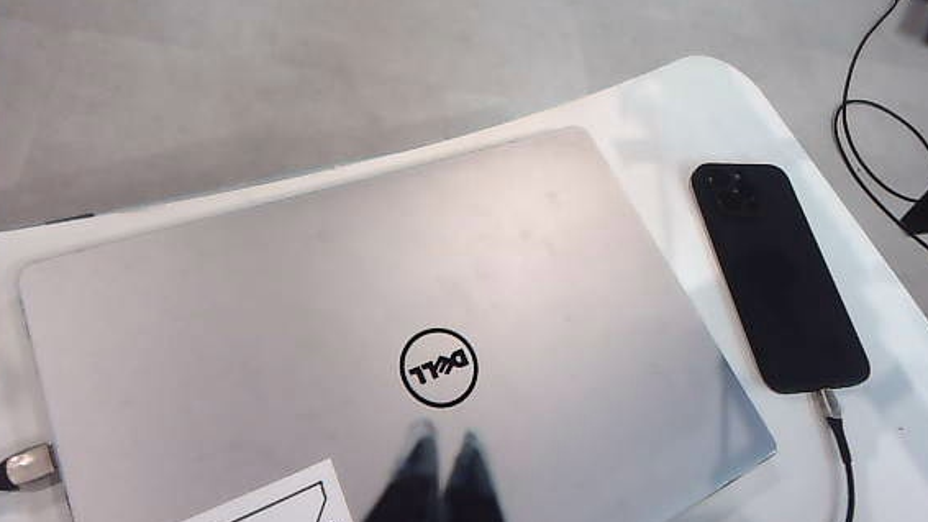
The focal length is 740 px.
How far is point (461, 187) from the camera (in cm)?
43.7
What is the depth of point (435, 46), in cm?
147.3
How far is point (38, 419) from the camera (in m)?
0.321
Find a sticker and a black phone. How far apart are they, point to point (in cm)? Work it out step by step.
Sticker: pixel (295, 517), depth ≈ 31.7 cm
Black phone: pixel (794, 319), depth ≈ 48.3 cm
Difference in the image plane ≈ 27.7 cm
Depth difference = 48.3 − 31.7 = 16.6 cm
Distance = √(difference in the image plane² + depth difference²) = √(27.7² + 16.6²) = 32.3 cm
